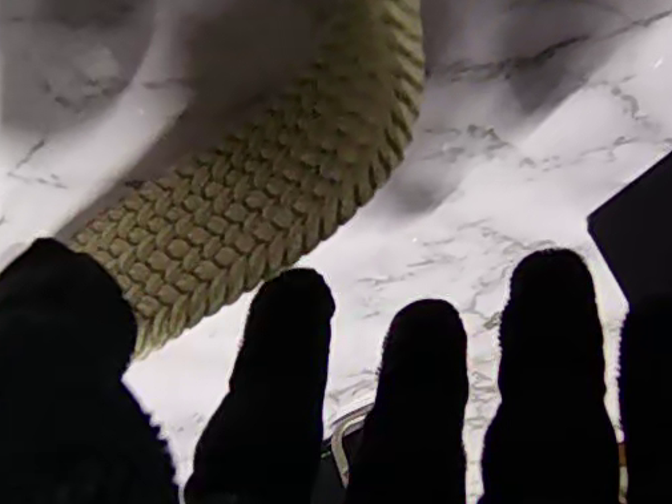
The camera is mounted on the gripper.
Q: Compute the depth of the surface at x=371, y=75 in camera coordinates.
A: Looks like 11.6 centimeters.
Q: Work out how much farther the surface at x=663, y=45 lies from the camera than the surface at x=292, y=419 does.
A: Roughly 2.7 centimeters farther from the camera.
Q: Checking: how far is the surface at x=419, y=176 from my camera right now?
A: Maybe 16.5 centimeters.
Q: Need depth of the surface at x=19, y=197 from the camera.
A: The camera is 13.7 centimeters from the surface at x=19, y=197.
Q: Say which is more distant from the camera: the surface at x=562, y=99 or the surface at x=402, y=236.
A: The farther one is the surface at x=402, y=236.
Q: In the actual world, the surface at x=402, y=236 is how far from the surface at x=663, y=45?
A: Around 7.6 centimeters, point to point.
